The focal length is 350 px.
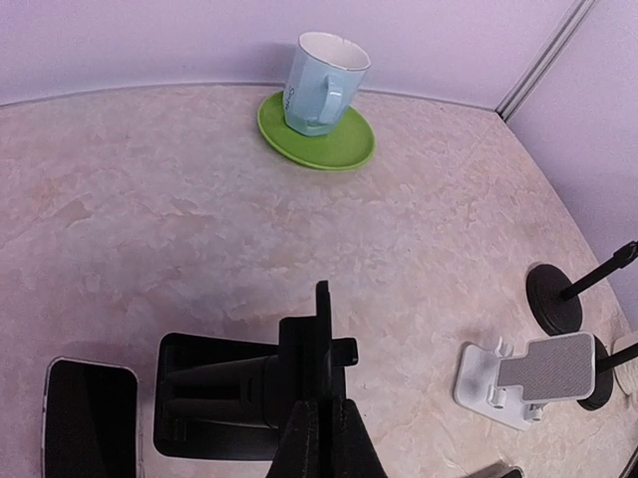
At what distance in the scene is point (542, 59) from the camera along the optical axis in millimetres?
594

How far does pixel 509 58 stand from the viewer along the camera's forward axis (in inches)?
23.10

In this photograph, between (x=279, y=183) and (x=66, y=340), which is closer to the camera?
(x=66, y=340)

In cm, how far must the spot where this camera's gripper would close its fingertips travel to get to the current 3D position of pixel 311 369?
1.4

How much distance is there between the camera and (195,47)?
0.402 meters

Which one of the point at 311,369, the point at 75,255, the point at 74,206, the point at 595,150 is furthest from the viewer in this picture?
the point at 595,150

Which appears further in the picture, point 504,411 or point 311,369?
point 504,411

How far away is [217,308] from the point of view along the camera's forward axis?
277 millimetres

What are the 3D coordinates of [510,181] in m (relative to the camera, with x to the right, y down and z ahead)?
(0.327, -0.099, 0.538)

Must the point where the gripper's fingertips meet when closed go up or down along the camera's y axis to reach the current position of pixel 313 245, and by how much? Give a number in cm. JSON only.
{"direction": "up", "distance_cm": 4.5}

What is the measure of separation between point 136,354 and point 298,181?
0.240 metres

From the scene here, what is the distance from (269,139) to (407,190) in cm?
18.0

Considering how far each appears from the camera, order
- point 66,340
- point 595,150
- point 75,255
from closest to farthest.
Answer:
point 66,340
point 75,255
point 595,150

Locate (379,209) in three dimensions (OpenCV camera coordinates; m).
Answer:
(0.067, -0.034, 0.394)

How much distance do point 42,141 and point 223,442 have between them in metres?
0.370

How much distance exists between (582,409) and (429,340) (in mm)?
263

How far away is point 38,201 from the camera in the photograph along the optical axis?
267 mm

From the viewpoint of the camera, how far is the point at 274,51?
0.451 metres

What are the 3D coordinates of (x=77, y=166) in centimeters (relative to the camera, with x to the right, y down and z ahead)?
(-25.3, -7.5, 30.1)

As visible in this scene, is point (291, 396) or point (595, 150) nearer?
point (291, 396)

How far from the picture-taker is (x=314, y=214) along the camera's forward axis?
14.26 inches

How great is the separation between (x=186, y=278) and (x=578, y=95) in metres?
0.784

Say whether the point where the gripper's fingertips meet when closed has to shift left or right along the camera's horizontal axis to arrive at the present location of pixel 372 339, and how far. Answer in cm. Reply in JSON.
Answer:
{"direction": "right", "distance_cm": 4.5}

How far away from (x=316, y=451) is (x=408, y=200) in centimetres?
38.0

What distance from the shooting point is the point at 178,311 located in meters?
0.265

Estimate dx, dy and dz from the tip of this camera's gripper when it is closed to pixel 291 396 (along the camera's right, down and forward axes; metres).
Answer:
(-0.010, -0.001, 0.008)

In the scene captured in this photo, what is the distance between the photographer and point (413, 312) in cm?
33.4
